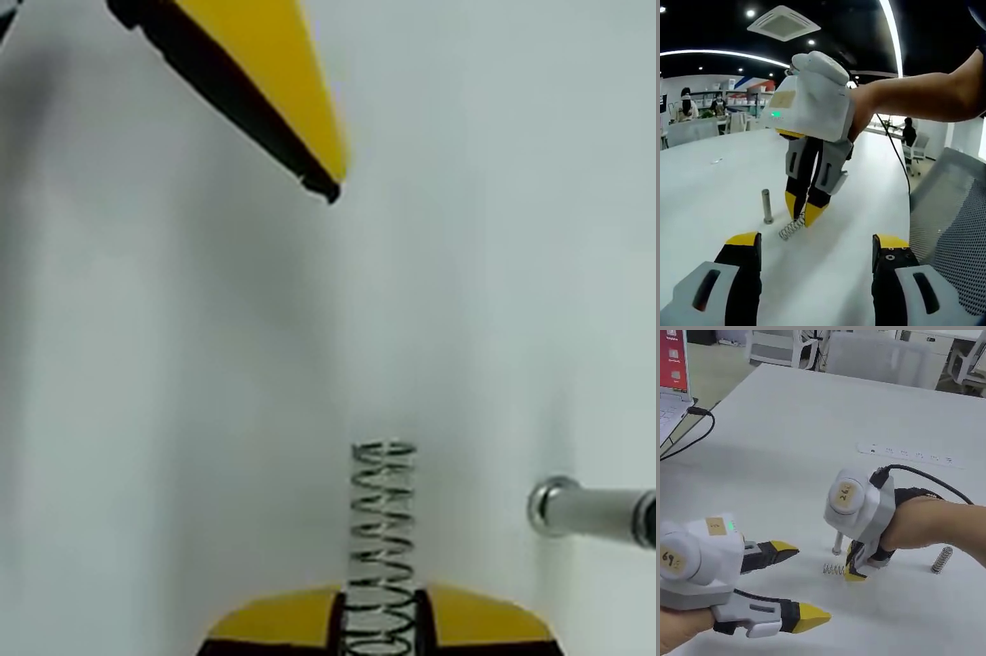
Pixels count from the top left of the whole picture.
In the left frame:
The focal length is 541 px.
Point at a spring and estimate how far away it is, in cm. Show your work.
Position in the image: (385, 499)
Edge pixels: (352, 549), (413, 550)
Size in pixels = √((413 - 352)² + (550 - 549)²) = 61 px
Real size ≈ 1.6 cm
Depth = focal length · real size / size in pixels = 541 · 1.6 / 61 = 14.2 cm
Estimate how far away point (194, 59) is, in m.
0.088
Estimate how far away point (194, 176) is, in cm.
15.6
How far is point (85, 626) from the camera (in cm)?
12.5
